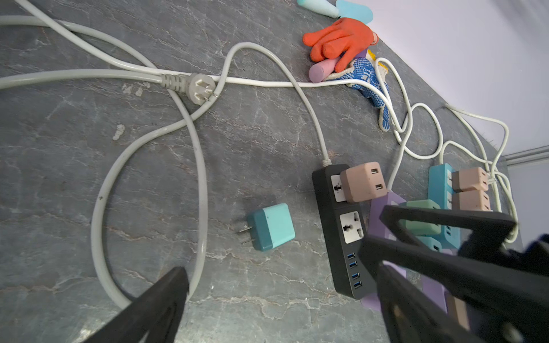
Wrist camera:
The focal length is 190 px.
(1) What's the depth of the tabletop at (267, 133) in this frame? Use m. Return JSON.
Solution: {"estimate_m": 0.273}
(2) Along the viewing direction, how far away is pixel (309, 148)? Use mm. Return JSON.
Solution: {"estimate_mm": 298}
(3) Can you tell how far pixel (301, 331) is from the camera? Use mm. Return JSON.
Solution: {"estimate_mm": 226}
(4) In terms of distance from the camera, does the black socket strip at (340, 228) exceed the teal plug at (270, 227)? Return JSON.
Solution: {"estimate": true}
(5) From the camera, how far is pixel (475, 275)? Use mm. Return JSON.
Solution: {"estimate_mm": 83}
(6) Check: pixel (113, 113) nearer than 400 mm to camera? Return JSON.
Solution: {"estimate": true}
